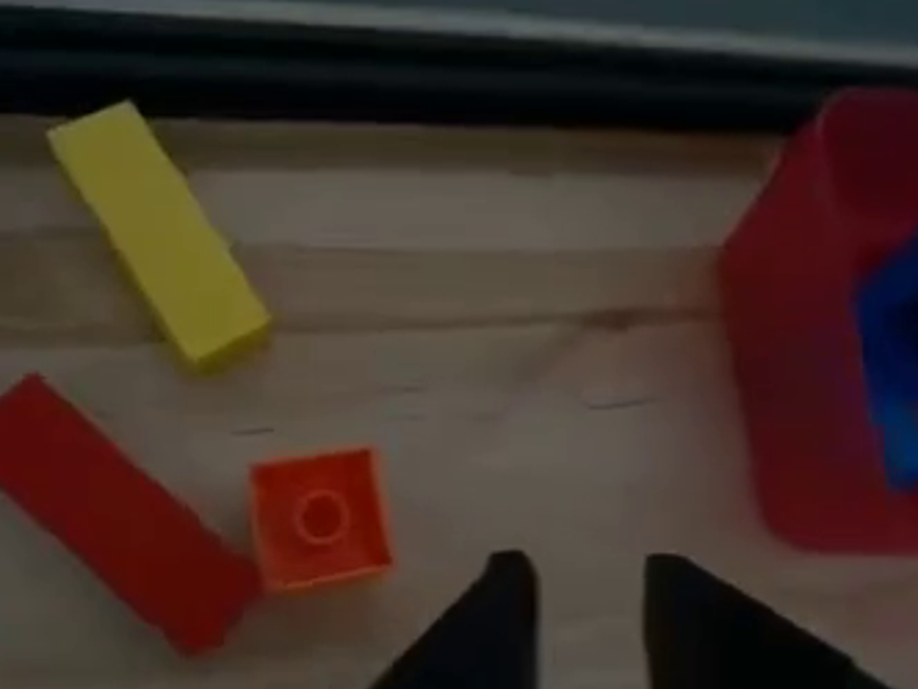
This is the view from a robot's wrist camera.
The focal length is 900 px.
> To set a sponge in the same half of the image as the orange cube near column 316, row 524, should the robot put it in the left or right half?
left
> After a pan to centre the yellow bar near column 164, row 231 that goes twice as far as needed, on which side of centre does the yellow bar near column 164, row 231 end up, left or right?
right
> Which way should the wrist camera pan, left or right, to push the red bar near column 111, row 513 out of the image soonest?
right
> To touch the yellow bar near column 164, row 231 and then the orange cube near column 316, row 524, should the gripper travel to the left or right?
right
